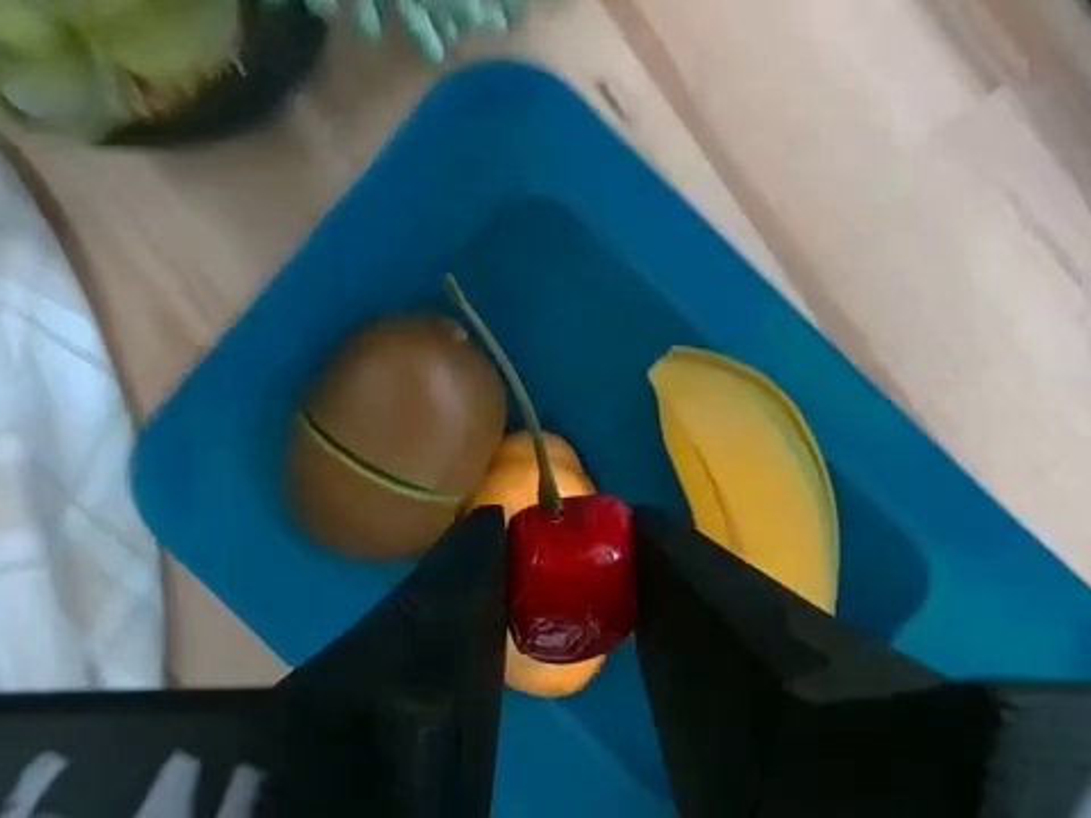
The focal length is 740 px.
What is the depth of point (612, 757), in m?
0.221
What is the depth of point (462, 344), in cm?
17.9
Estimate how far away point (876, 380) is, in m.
0.201
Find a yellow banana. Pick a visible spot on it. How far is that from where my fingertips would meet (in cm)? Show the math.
Where the fingertips would meet: at (577, 535), depth ≈ 10.9 cm
Yellow banana: at (746, 455), depth ≈ 17.7 cm
Ahead = object depth - fingertip depth = 17.7 - 10.9 = 6.8 cm
Right of the fingertips ≈ 4.7 cm
Down from the fingertips ≈ -0.8 cm
Straight-line distance = √(ahead² + right² + down²) = √(6.8² + 4.7² + (-0.8)²) = 8.3 cm
